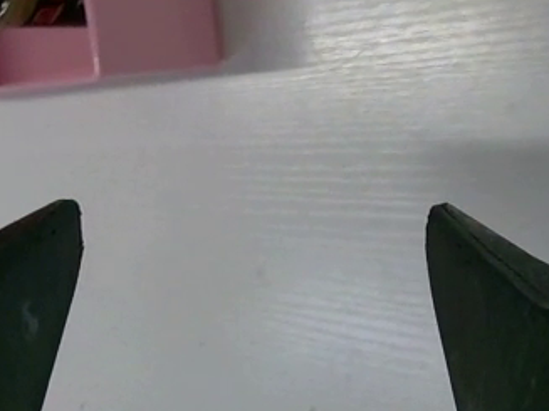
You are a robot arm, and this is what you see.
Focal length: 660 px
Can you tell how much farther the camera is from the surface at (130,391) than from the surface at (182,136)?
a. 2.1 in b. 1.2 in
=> a.
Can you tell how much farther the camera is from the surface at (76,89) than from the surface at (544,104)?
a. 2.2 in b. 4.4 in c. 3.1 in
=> b.
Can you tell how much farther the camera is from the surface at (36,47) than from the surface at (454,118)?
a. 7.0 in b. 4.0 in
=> b.
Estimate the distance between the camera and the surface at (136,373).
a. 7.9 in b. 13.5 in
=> b.
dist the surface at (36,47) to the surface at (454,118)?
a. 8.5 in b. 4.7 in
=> a.
